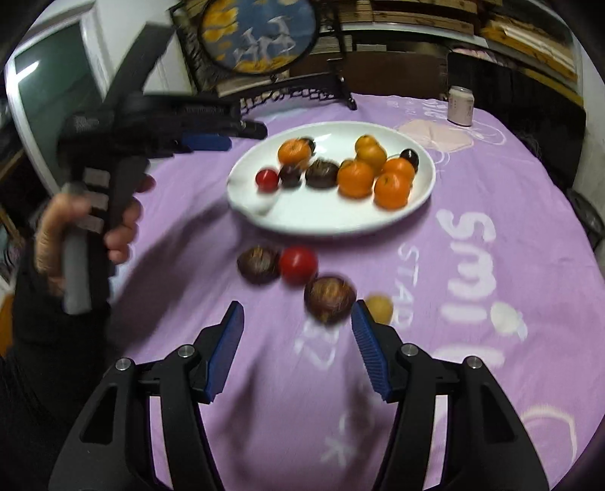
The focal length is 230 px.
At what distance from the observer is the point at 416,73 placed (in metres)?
0.805

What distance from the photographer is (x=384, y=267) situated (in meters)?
0.191

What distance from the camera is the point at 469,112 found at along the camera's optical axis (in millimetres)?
352

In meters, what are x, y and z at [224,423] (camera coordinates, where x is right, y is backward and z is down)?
(-0.053, -0.122, 0.125)

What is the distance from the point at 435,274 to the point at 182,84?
1695mm

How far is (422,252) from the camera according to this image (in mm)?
193

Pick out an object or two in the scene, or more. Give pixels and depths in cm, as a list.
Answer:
- purple-clothed worktop (492, 264): 16.2 cm

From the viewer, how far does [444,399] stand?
108 millimetres

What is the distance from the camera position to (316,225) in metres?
0.230

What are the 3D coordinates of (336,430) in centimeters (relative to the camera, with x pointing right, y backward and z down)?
(2.4, -11.2, 11.7)

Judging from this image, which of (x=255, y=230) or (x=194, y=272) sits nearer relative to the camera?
(x=194, y=272)

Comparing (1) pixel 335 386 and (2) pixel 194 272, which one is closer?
(1) pixel 335 386

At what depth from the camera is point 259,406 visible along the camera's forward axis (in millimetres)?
131

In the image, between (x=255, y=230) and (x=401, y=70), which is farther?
(x=401, y=70)

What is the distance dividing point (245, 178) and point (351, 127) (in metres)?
0.191

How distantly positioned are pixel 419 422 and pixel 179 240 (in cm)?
28.8

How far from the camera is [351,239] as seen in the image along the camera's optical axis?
0.218 metres

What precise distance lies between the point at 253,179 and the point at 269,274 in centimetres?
16.2
